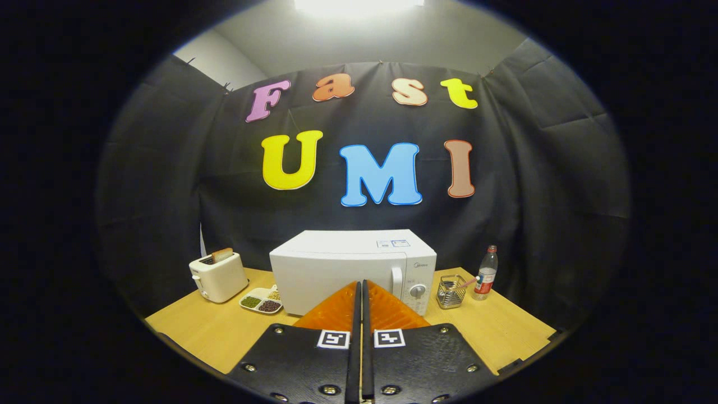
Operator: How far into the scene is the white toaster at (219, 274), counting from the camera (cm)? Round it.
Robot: ~41cm
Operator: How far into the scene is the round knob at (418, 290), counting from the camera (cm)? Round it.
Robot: ~38cm
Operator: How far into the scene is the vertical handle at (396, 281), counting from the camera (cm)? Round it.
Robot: ~37cm
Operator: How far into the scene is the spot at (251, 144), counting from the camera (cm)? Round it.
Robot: ~76cm
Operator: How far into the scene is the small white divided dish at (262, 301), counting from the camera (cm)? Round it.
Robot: ~46cm
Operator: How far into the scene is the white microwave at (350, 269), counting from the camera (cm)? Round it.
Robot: ~38cm
